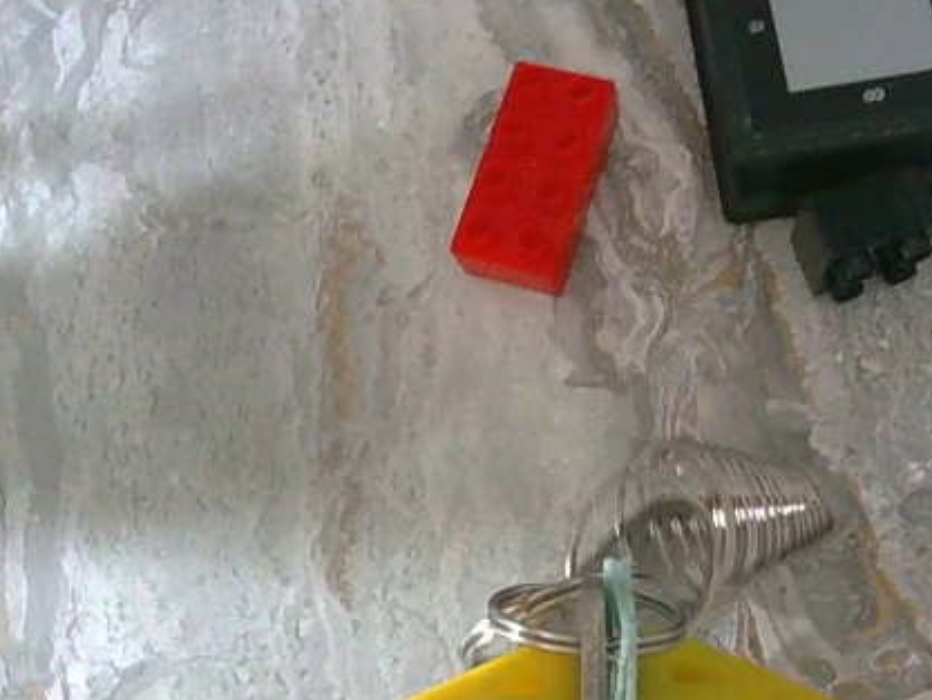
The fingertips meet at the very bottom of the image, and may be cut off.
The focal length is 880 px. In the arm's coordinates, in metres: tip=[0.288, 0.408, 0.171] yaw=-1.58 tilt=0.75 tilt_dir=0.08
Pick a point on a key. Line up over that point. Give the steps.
Key: pixel (613, 640)
Going straight down, the gripper lands at: (651, 648)
Error right in the image ≈ 0.003 m
Error up in the image ≈ 0.004 m
Image right, in the arm's axes = (cos(yaw), sin(yaw)) = (cos(-1.58), sin(-1.58)) = (-0.009, -1.000)
Image up, in the arm's axes = (-sin(yaw), cos(yaw)) = (1.000, -0.009)
Move = error right × image right + error up × image up = 0.003 × (-0.009, -1.000) + 0.004 × (1.000, -0.009) = (0.004, -0.003) m
Target = tip + move = (0.288, 0.408) + (0.004, -0.003) = (0.292, 0.405) m
Length of the move = √(0.004² + (-0.003)²) = 0.005 m
Already lined up (within 0.02 m)? 0.005 < 0.02, so yes
